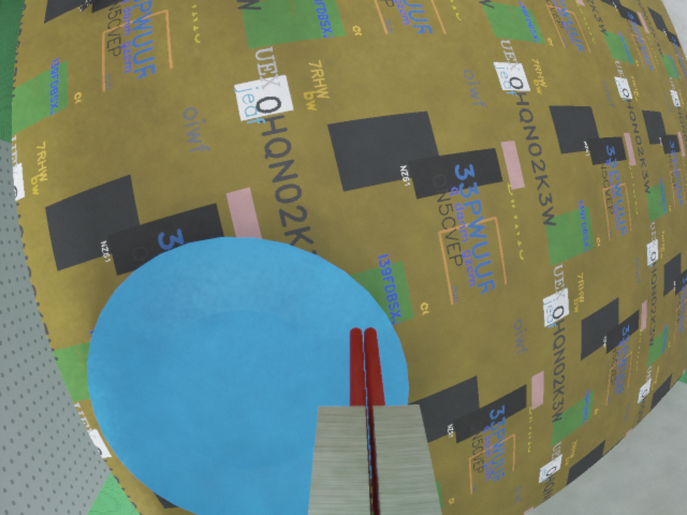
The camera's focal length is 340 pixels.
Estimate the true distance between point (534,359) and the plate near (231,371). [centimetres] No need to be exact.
About 28 centimetres

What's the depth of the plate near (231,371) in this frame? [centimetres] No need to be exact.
About 23 centimetres

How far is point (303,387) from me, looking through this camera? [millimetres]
About 238 millimetres

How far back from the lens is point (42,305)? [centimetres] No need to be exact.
About 19 centimetres

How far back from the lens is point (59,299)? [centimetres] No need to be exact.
About 20 centimetres

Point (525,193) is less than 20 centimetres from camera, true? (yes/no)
No

